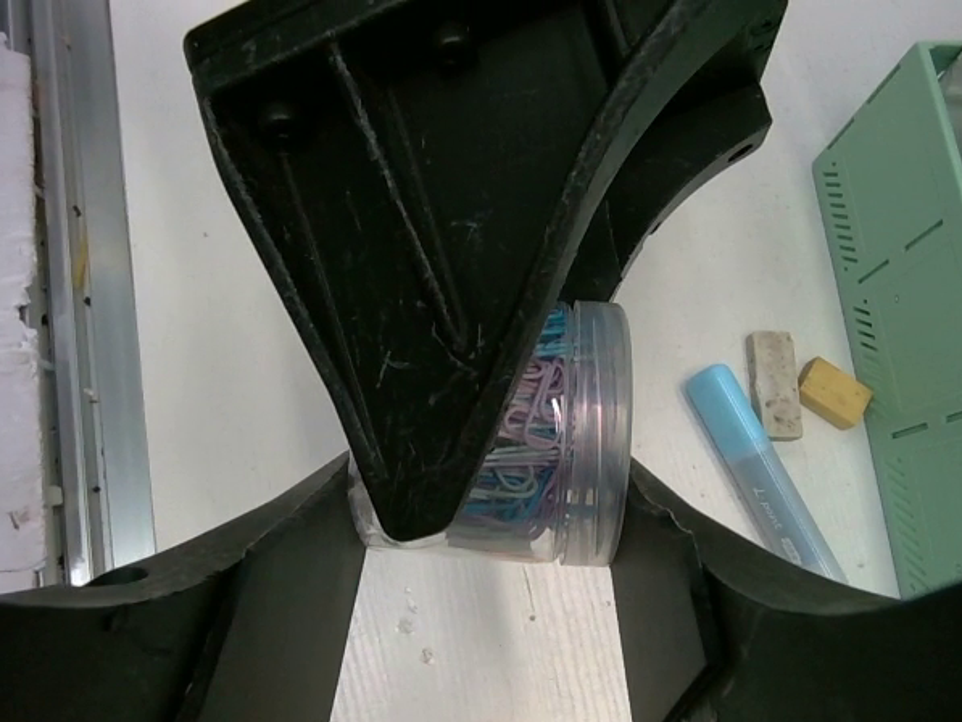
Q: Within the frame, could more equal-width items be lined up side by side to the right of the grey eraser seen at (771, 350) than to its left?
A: no
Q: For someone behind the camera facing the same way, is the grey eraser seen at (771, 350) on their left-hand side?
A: no
